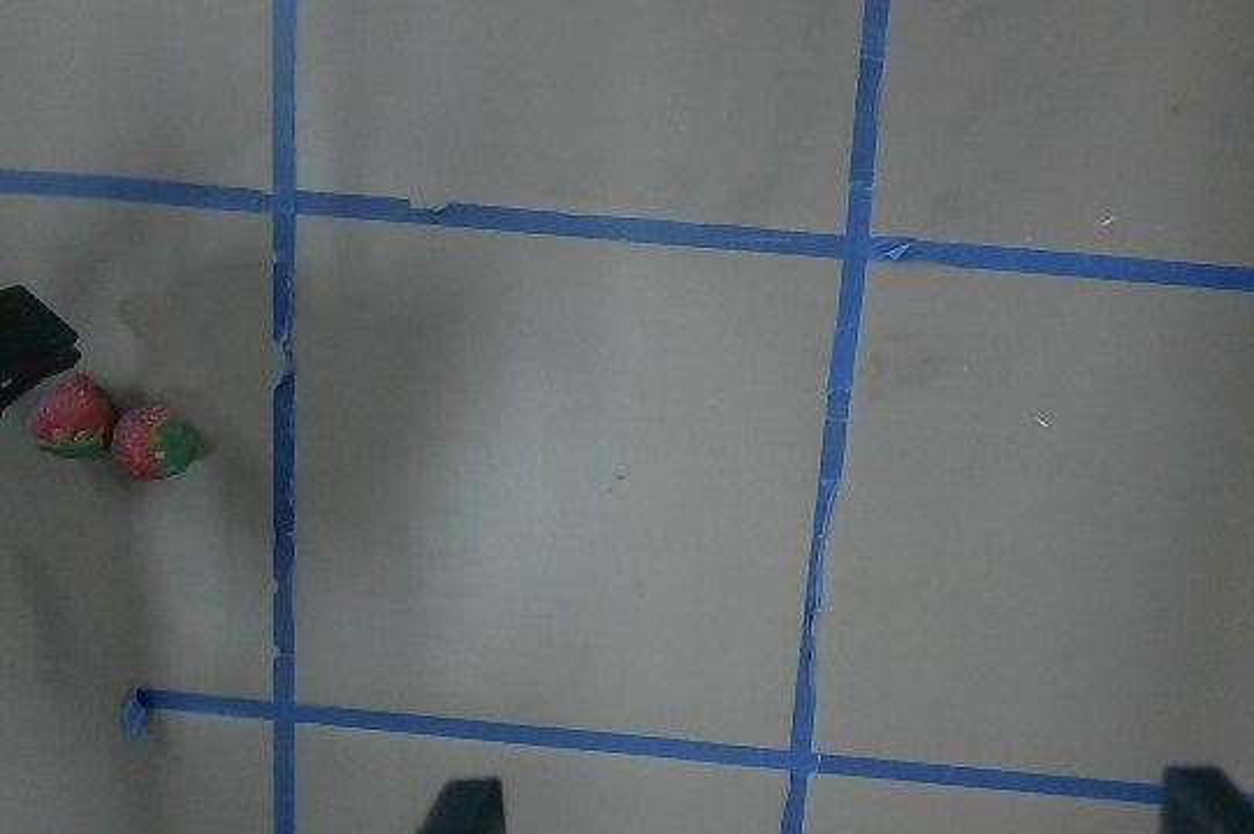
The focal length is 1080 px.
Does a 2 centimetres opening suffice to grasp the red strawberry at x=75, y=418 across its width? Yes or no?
no
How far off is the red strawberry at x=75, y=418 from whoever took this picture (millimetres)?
457
